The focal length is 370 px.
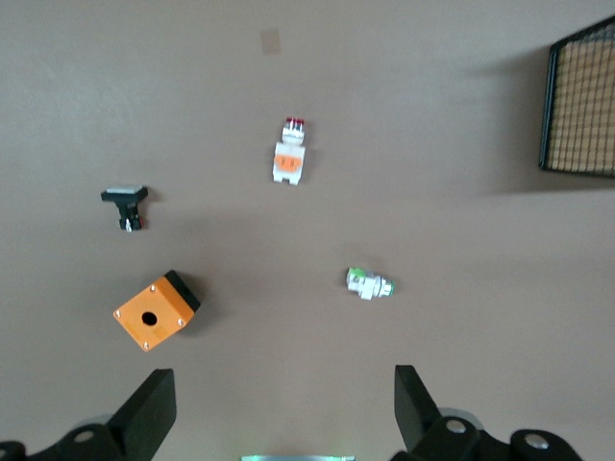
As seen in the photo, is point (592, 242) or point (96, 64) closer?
point (96, 64)

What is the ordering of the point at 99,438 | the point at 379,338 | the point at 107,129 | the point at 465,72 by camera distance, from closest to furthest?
the point at 99,438, the point at 465,72, the point at 107,129, the point at 379,338

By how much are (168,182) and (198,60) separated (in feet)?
0.55

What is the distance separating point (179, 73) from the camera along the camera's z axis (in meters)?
0.48

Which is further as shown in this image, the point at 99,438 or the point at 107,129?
the point at 107,129

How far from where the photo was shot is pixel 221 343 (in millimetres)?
581

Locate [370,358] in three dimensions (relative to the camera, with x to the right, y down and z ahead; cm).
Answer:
(9.3, 19.3, 57.8)

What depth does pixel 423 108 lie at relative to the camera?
484mm

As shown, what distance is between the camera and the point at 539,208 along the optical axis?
510 millimetres

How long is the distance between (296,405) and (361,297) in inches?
9.10

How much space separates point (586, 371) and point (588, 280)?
0.492 ft

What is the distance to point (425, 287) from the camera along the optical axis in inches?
21.46

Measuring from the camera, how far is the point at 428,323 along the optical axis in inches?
22.01

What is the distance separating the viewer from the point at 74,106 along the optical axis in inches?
19.70

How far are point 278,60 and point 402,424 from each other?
0.46 metres

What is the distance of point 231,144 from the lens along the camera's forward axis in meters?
0.51

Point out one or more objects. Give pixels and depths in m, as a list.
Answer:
- button (288, 154): 0.479 m

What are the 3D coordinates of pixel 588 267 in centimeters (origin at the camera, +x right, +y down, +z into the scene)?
(39.8, 4.7, 52.8)
